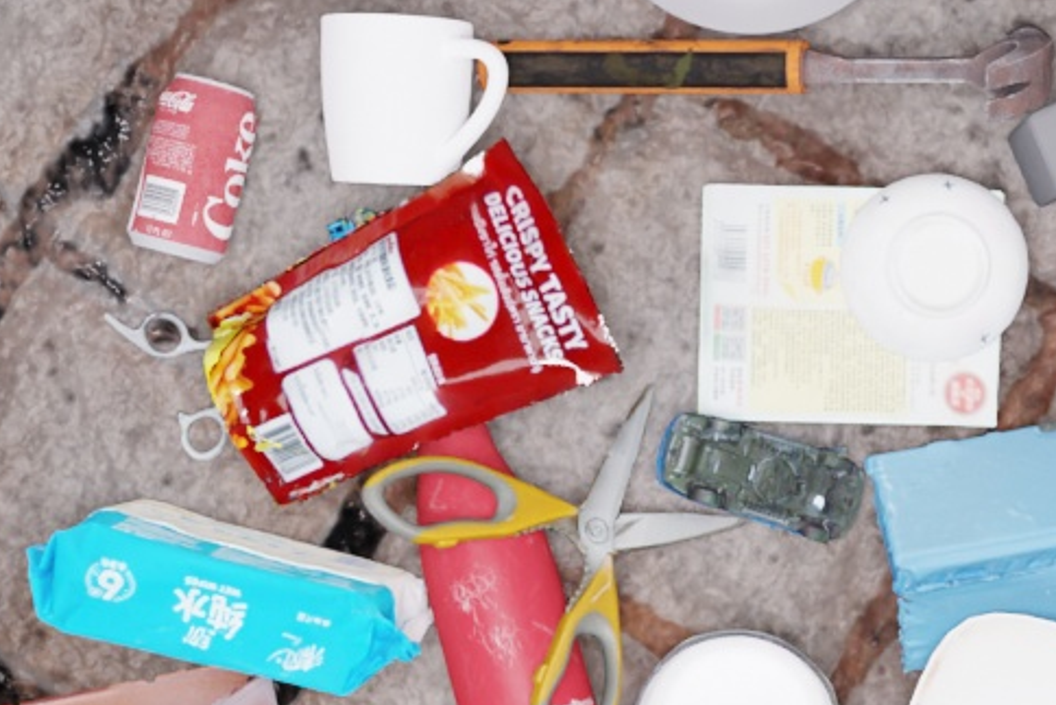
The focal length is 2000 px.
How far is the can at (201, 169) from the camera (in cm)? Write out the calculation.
Edges: (214, 80), (174, 256)
True size ≈ 10.0 cm
Size in the image = sqrt((214 - 174)^2 + (256 - 80)^2) = 180 px
Distance = focal length * true size / size in the image = 2000 * 10.0 / 180 = 111.1 cm
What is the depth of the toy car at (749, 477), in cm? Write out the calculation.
Edges: (660, 445), (862, 505)
True size ≈ 11.7 cm
Size in the image = sqrt((862 - 660)^2 + (505 - 445)^2) = 211 px
Distance = focal length * true size / size in the image = 2000 * 11.7 / 211 = 110.9 cm
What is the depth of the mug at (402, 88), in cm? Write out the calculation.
Edges: (320, 87), (507, 87)
True size ≈ 10.1 cm
Size in the image = 507 - 320 = 187 px
Distance = focal length * true size / size in the image = 2000 * 10.1 / 187 = 108.0 cm
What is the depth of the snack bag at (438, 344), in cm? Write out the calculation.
Edges: (224, 423), (571, 251)
True size ≈ 20.6 cm
Size in the image = sqrt((571 - 224)^2 + (423 - 251)^2) = 387 px
Distance = focal length * true size / size in the image = 2000 * 20.6 / 387 = 106.5 cm
